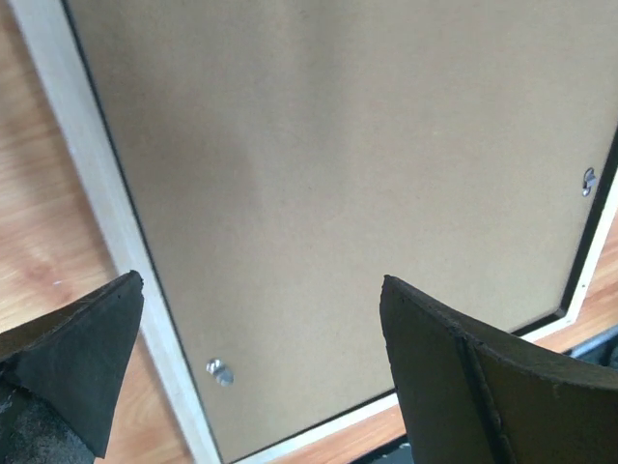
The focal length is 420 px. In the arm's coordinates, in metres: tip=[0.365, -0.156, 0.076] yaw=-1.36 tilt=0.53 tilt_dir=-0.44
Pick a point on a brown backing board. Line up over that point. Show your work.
Brown backing board: at (333, 164)
Where the gripper would land: (211, 207)
Gap right in the image: about 0.067 m
Gap up in the image: about 0.016 m
Image right, in the arm's axes = (cos(yaw), sin(yaw)) = (cos(-1.36), sin(-1.36)) = (0.209, -0.978)
Image up, in the arm's axes = (-sin(yaw), cos(yaw)) = (0.978, 0.209)
Move = gap right * image right + gap up * image up = 0.067 * (0.209, -0.978) + 0.016 * (0.978, 0.209) = (0.030, -0.062) m
Target = tip + move = (0.365, -0.156) + (0.030, -0.062) = (0.395, -0.218) m
Length of the move = sqrt(0.030^2 + (-0.062)^2) = 0.069 m
Lined up before the move (within 0.02 m)? 0.069 >= 0.02, so no
